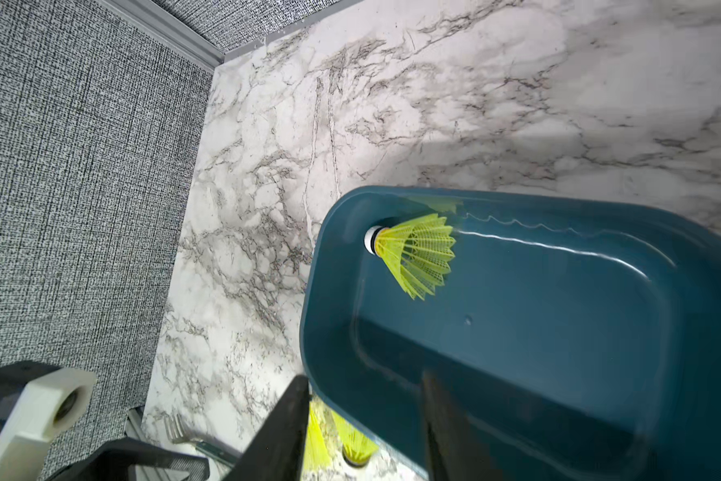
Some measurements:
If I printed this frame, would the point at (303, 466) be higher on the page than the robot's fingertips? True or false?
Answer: False.
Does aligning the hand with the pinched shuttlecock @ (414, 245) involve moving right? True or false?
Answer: True
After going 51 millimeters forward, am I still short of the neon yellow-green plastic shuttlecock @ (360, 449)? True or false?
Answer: True
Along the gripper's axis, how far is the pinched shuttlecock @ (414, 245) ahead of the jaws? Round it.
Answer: The pinched shuttlecock @ (414, 245): 0.14 meters.
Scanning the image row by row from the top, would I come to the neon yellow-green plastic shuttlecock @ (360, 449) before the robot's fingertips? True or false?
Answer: False.
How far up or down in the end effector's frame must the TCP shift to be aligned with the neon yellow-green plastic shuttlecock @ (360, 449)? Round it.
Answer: The gripper should go 0.15 meters down.
